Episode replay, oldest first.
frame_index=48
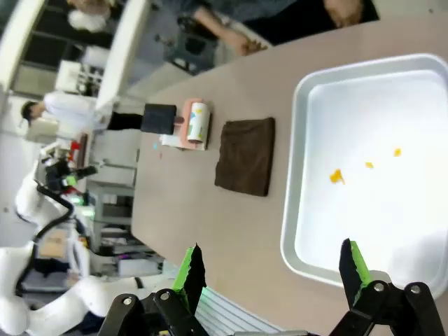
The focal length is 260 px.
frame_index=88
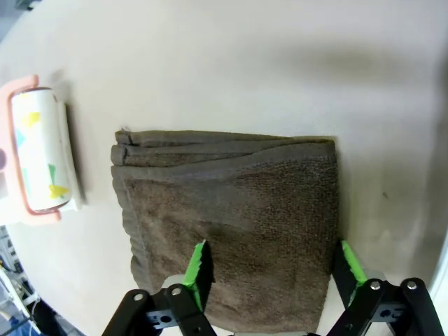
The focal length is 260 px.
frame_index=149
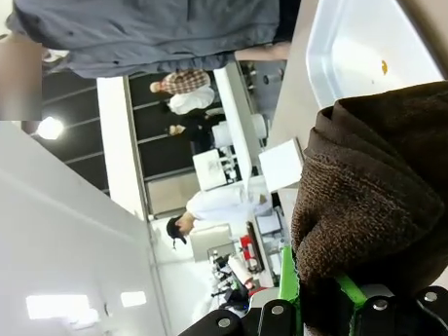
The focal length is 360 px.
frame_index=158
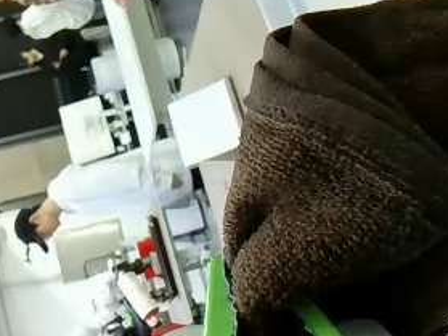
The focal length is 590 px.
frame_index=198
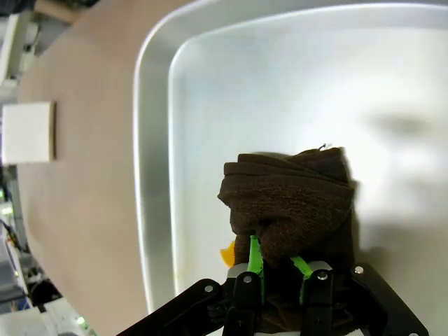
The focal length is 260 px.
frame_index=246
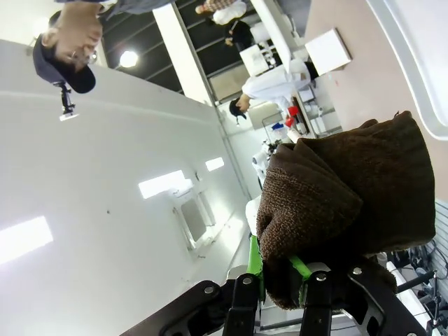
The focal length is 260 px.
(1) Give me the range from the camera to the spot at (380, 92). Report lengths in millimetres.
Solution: 500 mm.
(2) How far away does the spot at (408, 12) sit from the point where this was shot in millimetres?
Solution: 244 mm.
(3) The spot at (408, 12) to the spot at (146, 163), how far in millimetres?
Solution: 2880 mm.
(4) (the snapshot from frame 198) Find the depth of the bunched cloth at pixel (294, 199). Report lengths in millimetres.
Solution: 124 mm.
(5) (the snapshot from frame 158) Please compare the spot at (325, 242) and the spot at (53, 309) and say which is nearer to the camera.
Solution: The spot at (325, 242).
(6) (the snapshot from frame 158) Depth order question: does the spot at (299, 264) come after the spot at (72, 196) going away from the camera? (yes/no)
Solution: No.
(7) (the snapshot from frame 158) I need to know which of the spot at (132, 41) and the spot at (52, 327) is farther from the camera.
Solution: The spot at (52, 327).
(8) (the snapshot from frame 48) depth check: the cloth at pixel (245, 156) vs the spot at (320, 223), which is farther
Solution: The cloth at pixel (245, 156).
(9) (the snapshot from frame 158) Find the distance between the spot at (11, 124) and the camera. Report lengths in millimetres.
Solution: 6975 mm.
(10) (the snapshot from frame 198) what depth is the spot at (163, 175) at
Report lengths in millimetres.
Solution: 207 mm.
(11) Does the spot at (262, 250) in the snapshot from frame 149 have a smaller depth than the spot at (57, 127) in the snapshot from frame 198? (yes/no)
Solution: No.
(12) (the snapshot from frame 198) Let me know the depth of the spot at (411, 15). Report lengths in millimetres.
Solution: 92 mm.
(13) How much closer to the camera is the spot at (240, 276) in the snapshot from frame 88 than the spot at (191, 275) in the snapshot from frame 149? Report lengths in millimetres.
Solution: 6184 mm.
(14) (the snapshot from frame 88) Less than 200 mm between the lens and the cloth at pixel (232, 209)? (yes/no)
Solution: Yes.
